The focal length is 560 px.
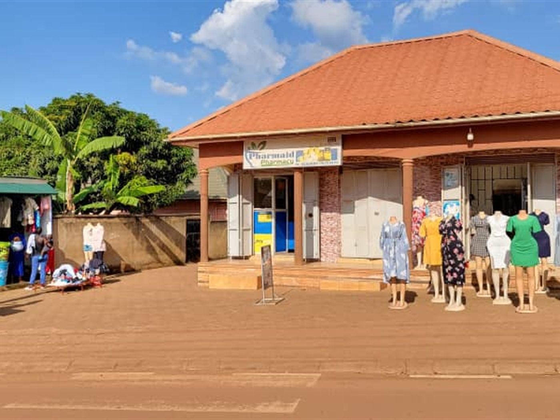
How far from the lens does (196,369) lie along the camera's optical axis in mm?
6953

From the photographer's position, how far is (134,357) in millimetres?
7395

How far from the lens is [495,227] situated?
9.67 m

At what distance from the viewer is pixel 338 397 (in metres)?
5.41

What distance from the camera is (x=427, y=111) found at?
11.8 meters

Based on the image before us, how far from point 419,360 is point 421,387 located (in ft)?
3.06

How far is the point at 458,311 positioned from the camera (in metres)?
9.18

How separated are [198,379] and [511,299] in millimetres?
6368

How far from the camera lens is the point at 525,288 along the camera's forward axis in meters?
11.0

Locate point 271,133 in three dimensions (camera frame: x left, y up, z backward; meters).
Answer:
(0.19, 1.73, -12.61)

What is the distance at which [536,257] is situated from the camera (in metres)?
8.88

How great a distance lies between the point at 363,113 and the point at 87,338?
24.3 ft

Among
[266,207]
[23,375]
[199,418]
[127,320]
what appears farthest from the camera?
[266,207]

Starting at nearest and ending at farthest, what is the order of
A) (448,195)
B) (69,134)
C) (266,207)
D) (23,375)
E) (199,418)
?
(199,418)
(23,375)
(448,195)
(266,207)
(69,134)

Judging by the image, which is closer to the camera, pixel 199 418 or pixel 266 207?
pixel 199 418

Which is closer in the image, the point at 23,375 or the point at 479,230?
the point at 23,375

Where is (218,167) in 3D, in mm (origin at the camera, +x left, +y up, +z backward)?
(1559, 1082, -14289)

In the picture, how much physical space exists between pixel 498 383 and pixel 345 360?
5.84ft

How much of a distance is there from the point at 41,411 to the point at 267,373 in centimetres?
247

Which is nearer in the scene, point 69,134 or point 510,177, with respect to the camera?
point 510,177

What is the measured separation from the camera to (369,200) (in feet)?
45.3

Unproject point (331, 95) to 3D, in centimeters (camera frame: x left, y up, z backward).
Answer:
(-128, 283, -1391)

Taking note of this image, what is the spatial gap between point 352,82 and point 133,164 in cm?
1326
